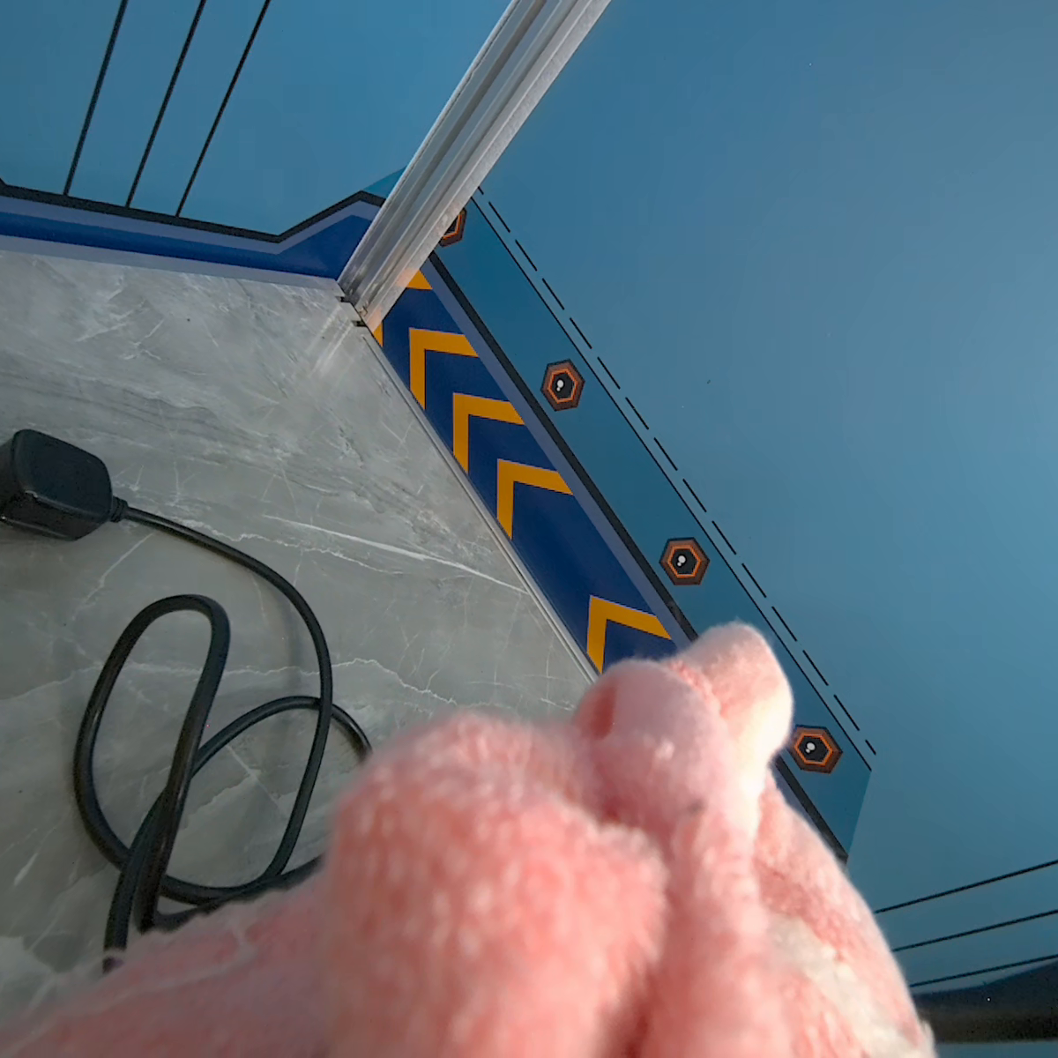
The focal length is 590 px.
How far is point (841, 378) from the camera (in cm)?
47.3
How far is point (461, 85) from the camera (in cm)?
52.5
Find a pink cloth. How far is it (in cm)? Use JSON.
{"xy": [577, 890], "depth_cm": 6.1}
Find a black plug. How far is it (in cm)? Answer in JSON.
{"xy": [42, 479], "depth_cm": 27.0}
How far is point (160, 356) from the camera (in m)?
0.398
